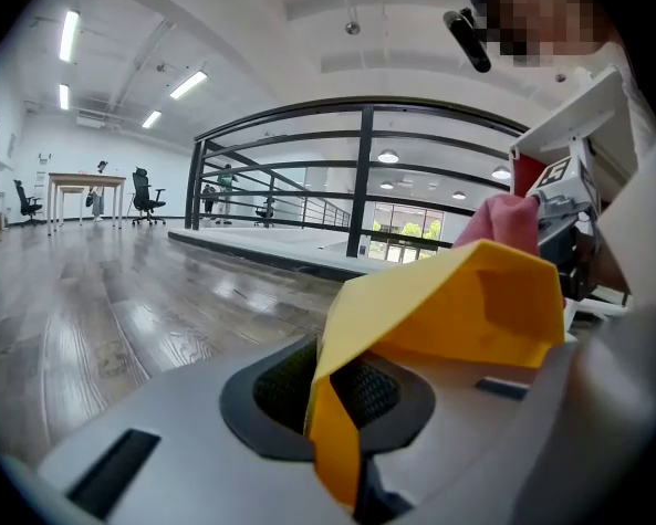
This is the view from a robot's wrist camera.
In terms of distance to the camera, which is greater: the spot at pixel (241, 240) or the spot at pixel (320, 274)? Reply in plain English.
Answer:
It would be the spot at pixel (241, 240).
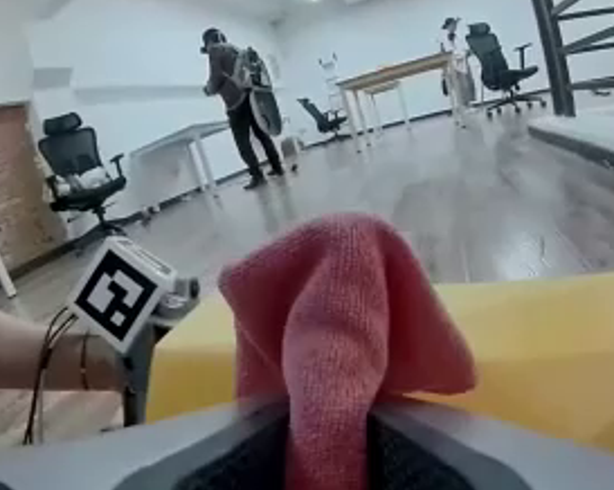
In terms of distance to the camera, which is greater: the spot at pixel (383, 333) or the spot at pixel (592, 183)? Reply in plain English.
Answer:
It would be the spot at pixel (592, 183).
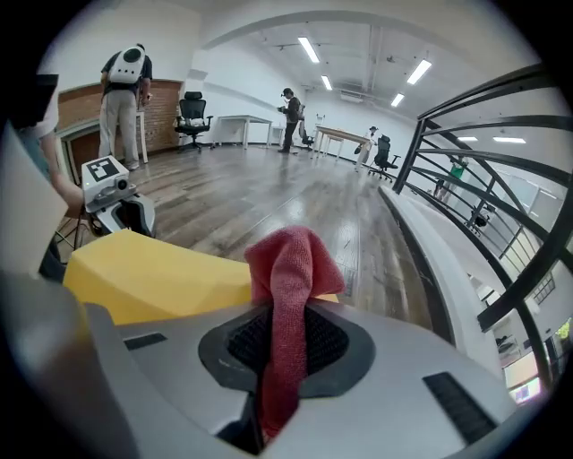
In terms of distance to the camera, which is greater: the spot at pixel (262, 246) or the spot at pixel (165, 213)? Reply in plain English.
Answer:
It would be the spot at pixel (165, 213).
